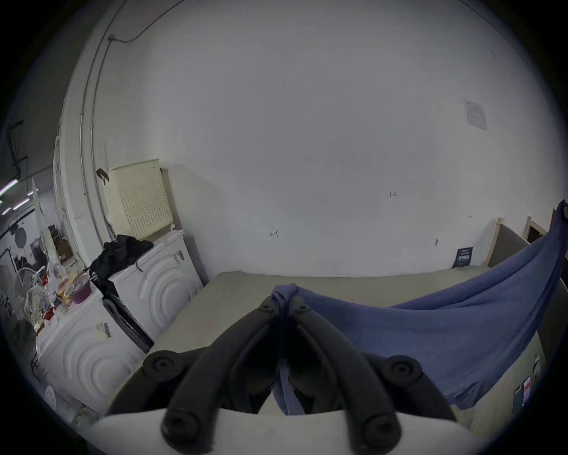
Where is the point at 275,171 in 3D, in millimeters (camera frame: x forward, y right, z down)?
(816, -44, -287)

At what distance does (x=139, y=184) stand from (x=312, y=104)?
1040mm

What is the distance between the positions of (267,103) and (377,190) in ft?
2.276

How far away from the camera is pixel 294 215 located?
0.883 metres

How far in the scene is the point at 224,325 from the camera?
0.666m

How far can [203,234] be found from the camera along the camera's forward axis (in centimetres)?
108.9

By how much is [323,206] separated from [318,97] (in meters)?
0.544

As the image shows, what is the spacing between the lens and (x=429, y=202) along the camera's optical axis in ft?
2.199

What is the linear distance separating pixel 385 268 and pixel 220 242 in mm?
1057

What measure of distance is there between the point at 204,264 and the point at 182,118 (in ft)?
3.511

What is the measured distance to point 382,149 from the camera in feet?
2.132

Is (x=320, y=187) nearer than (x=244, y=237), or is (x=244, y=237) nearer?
(x=320, y=187)

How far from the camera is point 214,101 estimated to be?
0.720 m

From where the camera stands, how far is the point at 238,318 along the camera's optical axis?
28.05 inches

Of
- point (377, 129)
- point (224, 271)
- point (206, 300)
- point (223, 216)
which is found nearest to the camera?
point (377, 129)

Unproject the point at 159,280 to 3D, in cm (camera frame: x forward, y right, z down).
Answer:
(75.2, -70.7, 29.7)

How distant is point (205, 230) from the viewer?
1.070 metres

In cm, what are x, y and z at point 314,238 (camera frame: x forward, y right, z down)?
(90.6, 16.5, 5.8)

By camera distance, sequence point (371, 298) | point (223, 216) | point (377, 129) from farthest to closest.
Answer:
point (223, 216) > point (371, 298) > point (377, 129)

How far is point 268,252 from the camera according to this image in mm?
1009

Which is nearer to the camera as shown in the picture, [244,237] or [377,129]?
[377,129]

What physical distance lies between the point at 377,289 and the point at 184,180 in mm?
1341
